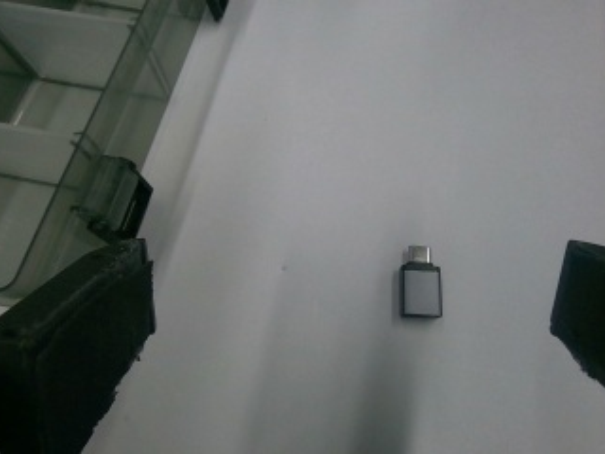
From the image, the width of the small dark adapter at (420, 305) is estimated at 14 mm.
